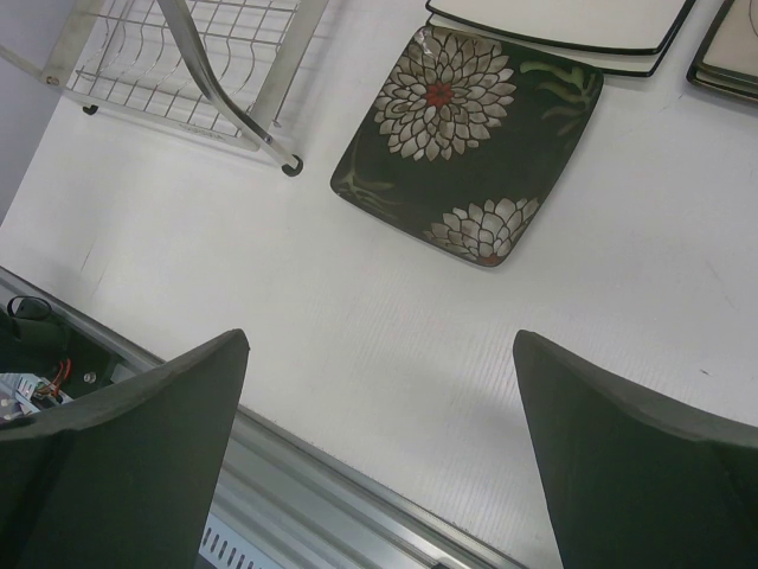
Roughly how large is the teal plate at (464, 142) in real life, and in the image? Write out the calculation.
Physical size ≈ 19.6 cm
Edges: (413, 235), (517, 45)
Size in the image = √((517 - 413)² + (235 - 45)²) = 217 px
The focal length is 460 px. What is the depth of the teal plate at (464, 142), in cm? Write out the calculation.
Depth = focal length × physical size / size in the image = 460 × 19.6 / 217 = 41.5 cm
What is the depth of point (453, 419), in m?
0.386
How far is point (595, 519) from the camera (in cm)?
9.5
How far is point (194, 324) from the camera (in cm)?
51.0
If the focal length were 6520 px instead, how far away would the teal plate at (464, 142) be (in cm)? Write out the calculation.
Depth = focal length × physical size / size in the image = 6520 × 19.6 / 217 = 588.9 cm
